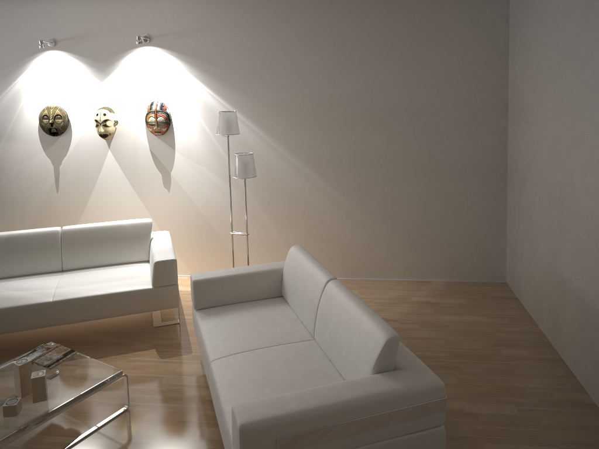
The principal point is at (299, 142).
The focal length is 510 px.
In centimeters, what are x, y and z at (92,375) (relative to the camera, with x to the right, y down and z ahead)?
(-117, 132, 290)

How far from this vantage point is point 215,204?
5.03 m

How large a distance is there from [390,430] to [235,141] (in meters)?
3.22

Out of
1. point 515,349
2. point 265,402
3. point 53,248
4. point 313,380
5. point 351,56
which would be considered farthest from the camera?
point 351,56

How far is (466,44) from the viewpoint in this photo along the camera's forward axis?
4.58 meters

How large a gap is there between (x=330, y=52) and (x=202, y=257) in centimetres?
237

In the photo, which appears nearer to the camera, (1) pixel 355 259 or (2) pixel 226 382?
(2) pixel 226 382

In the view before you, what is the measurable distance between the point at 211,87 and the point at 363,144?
1545mm

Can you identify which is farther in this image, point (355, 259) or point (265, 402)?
point (355, 259)

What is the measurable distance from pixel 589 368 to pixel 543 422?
478mm

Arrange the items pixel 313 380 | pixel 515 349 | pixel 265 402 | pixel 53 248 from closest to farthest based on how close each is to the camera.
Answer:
pixel 265 402, pixel 313 380, pixel 515 349, pixel 53 248

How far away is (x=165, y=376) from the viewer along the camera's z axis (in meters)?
3.32

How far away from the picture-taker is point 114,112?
5057mm

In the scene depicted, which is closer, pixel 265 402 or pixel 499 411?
pixel 265 402

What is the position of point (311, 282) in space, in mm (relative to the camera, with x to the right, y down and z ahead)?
(73, 848, 3100)

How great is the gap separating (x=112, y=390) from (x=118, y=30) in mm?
3232

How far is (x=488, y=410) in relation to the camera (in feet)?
9.46

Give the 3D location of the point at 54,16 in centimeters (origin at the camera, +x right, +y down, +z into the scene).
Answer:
(-241, -124, 503)

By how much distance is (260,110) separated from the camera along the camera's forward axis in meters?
4.87

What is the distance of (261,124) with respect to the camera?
16.0ft

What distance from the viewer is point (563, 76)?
3.32 meters

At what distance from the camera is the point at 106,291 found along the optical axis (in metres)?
3.79

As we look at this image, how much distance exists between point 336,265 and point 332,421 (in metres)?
2.92
